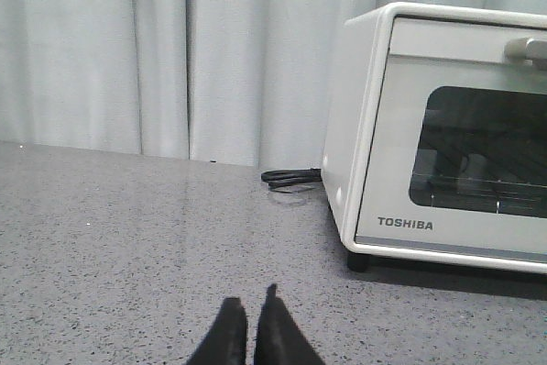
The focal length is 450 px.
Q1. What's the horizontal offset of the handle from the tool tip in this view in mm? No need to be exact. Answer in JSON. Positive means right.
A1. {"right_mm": 176}

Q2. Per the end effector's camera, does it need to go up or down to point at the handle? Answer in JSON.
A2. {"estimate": "up"}

